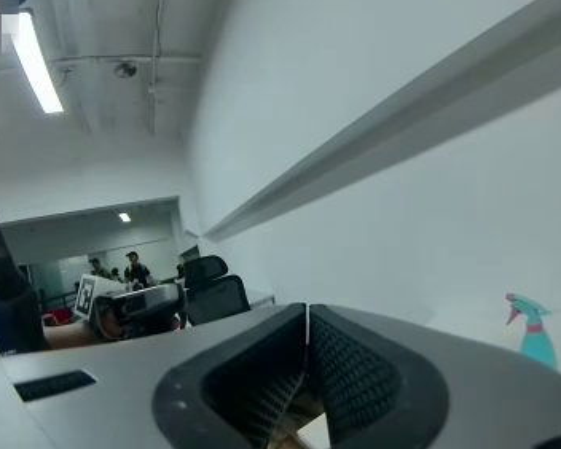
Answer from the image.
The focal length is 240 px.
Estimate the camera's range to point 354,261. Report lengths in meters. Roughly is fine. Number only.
1.07
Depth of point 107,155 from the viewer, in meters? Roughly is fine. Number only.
2.90
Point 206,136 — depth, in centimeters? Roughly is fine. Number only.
216
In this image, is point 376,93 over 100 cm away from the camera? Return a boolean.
false
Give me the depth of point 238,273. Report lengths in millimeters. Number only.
2656
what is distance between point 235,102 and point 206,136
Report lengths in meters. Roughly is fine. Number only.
0.83
